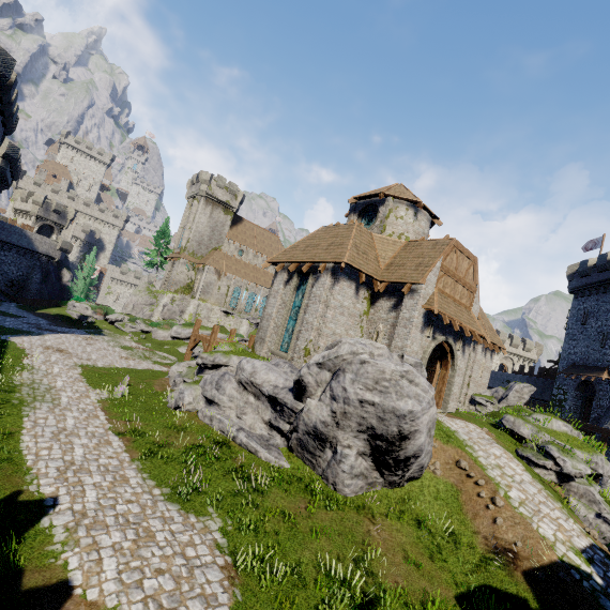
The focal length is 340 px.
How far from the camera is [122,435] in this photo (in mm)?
13543

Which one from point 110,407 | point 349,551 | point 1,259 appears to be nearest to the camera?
point 349,551

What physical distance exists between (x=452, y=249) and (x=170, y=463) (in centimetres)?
1663

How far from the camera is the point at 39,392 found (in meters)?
15.6

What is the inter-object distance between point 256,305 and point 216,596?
5354cm

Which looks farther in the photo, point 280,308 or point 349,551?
point 280,308

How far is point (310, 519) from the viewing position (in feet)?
35.5

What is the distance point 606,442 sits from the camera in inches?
1060

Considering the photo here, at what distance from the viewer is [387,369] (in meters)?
11.5

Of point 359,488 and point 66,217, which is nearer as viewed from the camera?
point 359,488

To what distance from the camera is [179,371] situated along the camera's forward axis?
23.5m

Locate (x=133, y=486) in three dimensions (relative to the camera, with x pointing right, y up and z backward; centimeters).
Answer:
(-522, -551, -1024)

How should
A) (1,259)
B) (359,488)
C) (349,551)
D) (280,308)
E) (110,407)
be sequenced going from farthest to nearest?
(1,259) > (280,308) > (110,407) > (359,488) > (349,551)

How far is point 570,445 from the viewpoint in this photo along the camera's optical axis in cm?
1681

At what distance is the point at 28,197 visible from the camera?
54456 millimetres

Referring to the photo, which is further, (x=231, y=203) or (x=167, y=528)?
(x=231, y=203)

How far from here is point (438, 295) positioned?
17677mm

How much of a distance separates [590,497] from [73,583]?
18.1 meters

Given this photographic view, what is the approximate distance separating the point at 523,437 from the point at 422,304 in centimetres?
855

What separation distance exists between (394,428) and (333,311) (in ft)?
23.8

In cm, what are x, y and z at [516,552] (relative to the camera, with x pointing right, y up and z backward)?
(628, -737, -1026)

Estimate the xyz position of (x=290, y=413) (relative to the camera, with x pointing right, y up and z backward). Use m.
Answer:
(-0.61, -4.53, -14.25)

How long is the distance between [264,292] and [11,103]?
41.7 m
